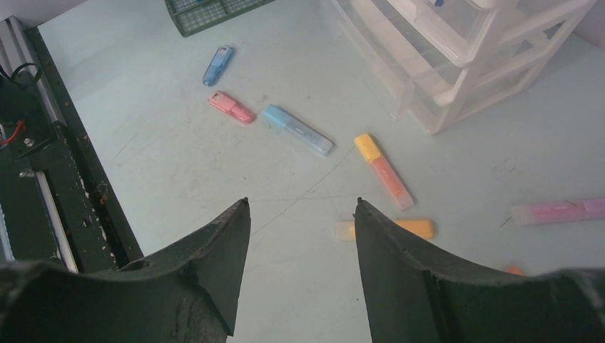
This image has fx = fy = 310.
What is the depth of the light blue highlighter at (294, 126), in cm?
47.7
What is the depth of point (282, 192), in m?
0.42
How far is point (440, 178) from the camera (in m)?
0.40
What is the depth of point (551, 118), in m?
0.42
